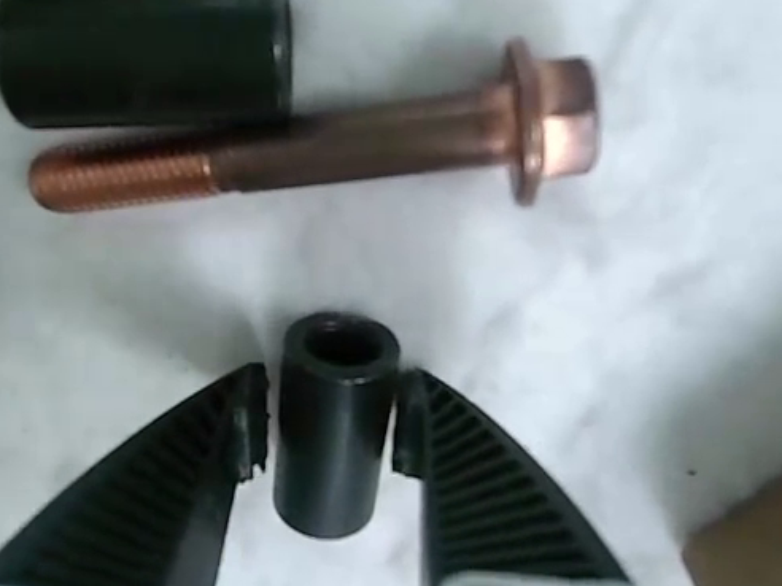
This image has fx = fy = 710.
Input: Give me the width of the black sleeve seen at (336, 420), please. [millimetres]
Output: 17 mm
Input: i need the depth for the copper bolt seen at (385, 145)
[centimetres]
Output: 8.5 cm
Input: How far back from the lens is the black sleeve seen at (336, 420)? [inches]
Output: 4.2 in
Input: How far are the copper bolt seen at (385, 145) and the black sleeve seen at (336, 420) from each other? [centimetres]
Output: 4.3 cm
